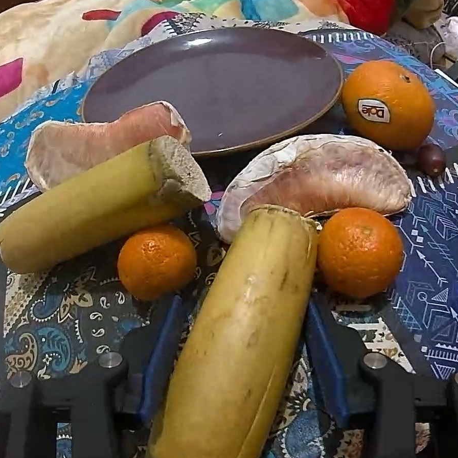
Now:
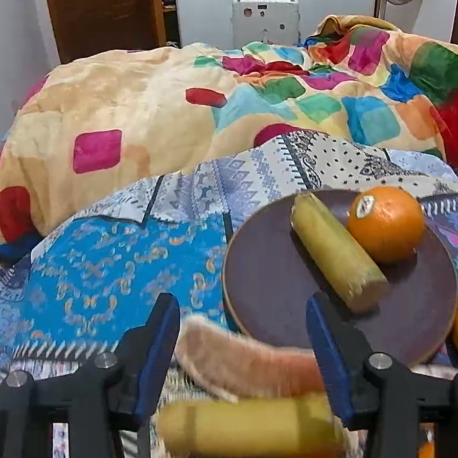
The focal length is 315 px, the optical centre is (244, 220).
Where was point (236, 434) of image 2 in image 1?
[54, 205]
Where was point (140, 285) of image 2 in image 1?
[17, 145]
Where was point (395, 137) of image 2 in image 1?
[293, 16]
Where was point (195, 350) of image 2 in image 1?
[41, 158]
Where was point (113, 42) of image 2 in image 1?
hidden
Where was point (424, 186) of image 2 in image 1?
[307, 24]
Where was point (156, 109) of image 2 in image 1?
[54, 31]
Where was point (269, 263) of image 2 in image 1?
[133, 91]
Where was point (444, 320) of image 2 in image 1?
[328, 96]
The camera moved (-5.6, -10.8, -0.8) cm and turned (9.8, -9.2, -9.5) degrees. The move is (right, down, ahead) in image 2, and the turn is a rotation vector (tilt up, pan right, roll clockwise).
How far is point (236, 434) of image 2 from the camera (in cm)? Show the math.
Match in image 1: (54, 205)
Lens distortion: too large to triangulate
Depth by eye ≈ 13.5 cm
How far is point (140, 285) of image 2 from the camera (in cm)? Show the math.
Match in image 1: (17, 145)
Lens distortion: too large to triangulate
Depth by eye ≈ 25.4 cm
